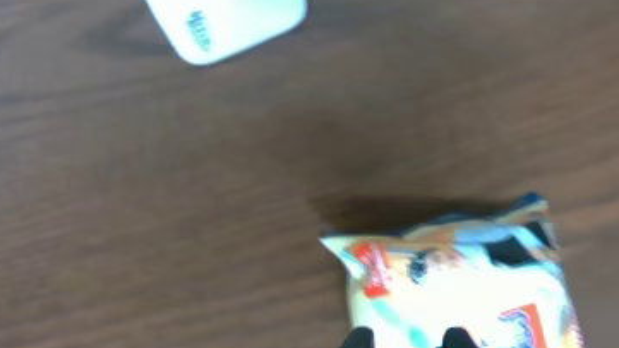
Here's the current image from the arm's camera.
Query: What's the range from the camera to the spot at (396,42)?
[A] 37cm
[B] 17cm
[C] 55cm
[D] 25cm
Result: A
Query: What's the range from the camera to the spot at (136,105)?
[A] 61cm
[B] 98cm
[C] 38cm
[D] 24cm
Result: C
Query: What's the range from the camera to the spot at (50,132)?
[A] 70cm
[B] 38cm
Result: B
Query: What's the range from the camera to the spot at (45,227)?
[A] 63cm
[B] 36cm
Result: B
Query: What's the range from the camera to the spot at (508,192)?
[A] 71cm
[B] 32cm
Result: B
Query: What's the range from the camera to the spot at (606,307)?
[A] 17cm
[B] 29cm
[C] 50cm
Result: B
